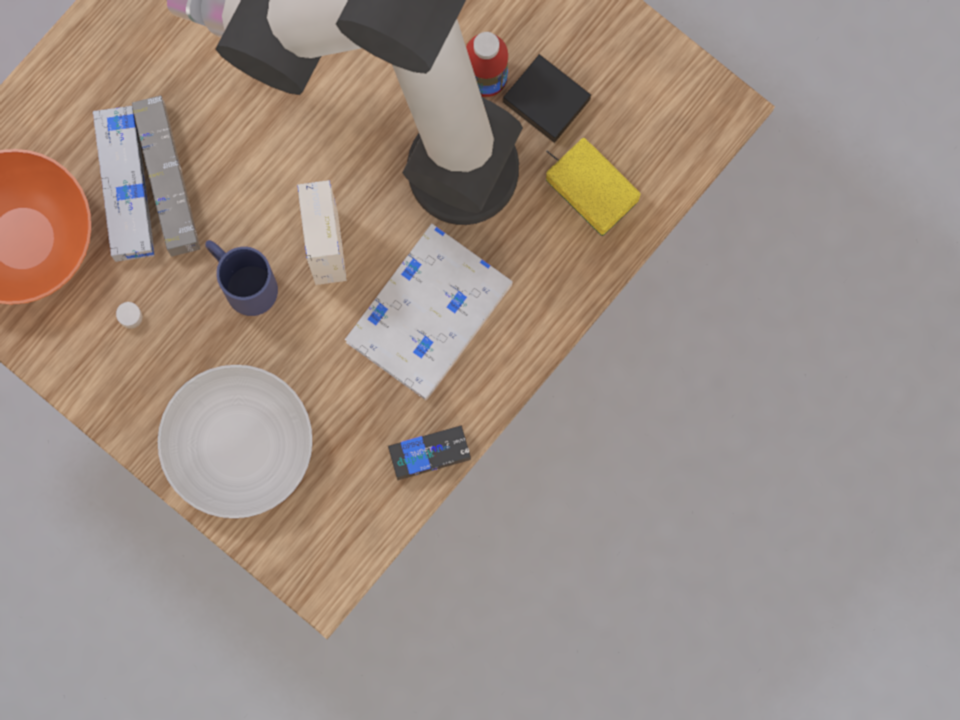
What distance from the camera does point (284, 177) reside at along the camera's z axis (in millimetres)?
3249

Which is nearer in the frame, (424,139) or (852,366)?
(424,139)

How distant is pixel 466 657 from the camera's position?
3.916 meters

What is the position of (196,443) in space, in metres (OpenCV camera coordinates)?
(-0.347, 0.102, 3.191)

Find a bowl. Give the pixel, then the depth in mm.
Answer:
(234,441), 3193 mm

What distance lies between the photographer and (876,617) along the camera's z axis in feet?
12.876

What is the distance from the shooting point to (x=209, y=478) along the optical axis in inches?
125.31

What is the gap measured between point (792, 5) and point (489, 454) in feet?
2.788

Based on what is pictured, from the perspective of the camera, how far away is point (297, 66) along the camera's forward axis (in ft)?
9.068

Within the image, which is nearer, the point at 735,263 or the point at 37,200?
the point at 37,200

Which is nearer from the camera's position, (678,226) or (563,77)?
(563,77)

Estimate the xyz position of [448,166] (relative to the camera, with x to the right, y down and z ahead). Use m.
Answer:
(-0.037, -0.227, 3.066)

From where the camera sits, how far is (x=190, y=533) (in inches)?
155.32

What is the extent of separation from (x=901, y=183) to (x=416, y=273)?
1113 mm

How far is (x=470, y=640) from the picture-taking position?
392.0 centimetres

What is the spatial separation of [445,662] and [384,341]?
34.17 inches

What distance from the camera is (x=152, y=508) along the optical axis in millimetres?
3951

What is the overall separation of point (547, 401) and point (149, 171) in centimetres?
97.1
